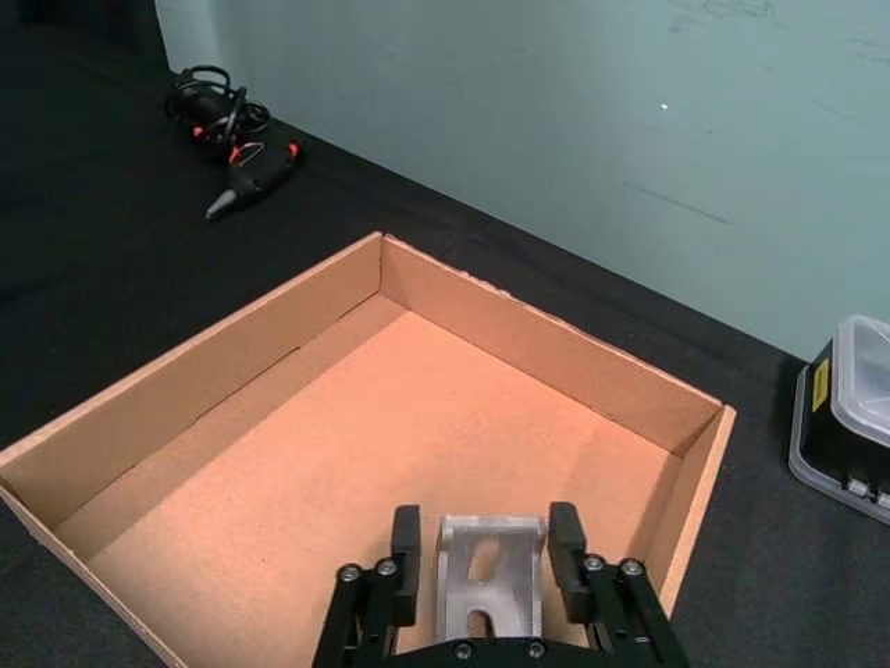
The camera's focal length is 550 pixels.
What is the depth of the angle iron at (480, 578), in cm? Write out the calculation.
Physical size: about 3.5 cm
Edges: (438, 578), (540, 579)
Size in pixels = sqrt((540 - 438)^2 + (579 - 578)^2) = 102 px
Depth = focal length * physical size / size in pixels = 550 * 3.5 / 102 = 18.9 cm
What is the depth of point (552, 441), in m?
0.26
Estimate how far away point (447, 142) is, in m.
0.73
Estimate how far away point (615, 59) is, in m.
0.56
